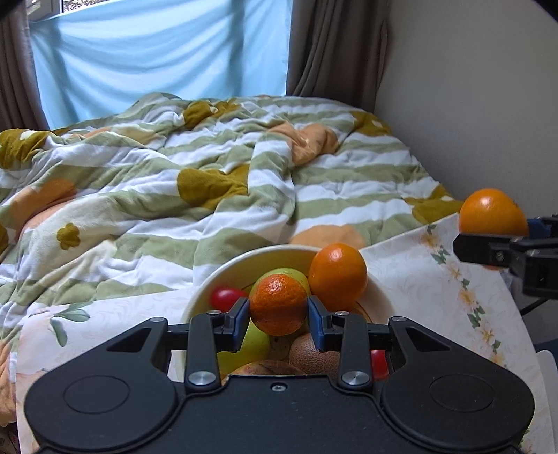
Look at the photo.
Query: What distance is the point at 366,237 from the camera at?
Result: 491 mm
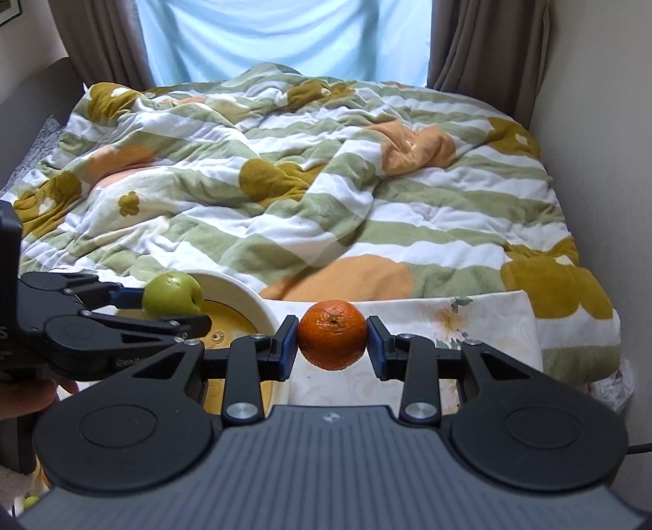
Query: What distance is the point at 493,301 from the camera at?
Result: 262 mm
